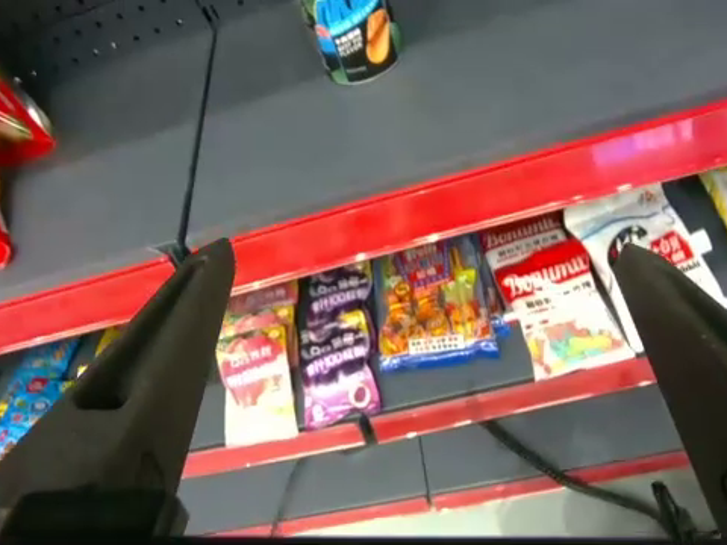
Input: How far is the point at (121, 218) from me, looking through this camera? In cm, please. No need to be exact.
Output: approx. 39 cm
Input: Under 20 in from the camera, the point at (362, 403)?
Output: no
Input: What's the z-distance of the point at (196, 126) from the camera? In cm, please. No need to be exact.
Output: approx. 43 cm
